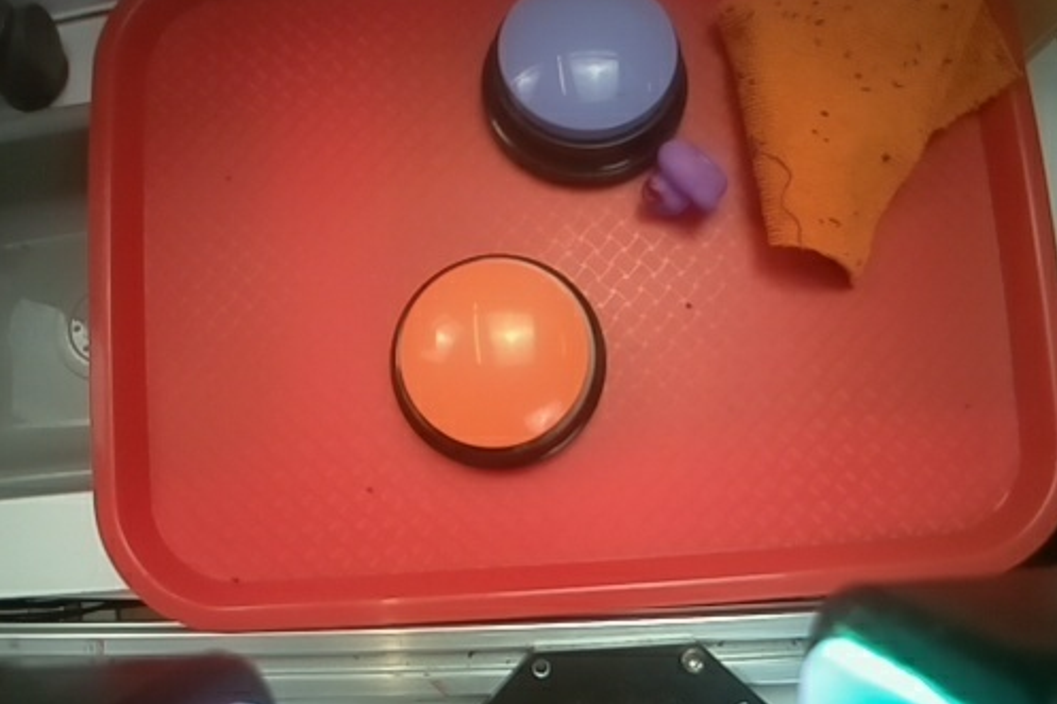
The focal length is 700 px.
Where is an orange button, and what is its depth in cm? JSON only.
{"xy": [500, 358], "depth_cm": 27.0}
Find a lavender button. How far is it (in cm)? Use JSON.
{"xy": [585, 58], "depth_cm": 27.5}
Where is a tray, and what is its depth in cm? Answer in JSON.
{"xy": [186, 481], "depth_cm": 29.5}
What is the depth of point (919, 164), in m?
0.310
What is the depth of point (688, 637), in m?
0.290
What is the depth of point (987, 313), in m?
0.306
